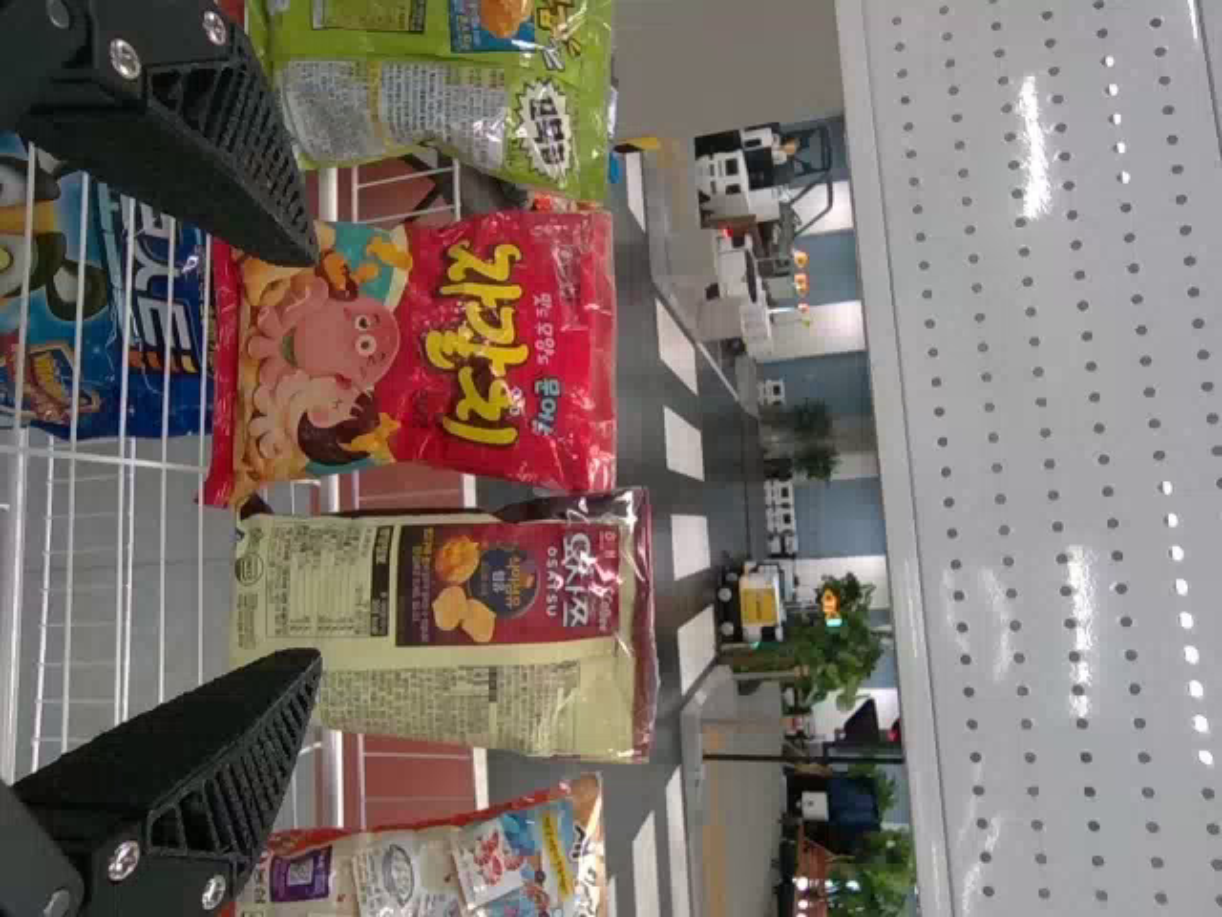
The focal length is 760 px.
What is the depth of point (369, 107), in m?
0.427
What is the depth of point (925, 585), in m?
0.390
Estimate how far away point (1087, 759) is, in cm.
36.6
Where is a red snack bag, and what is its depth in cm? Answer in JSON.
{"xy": [451, 344], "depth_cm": 39.2}
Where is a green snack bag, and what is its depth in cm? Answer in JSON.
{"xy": [499, 85], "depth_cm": 43.1}
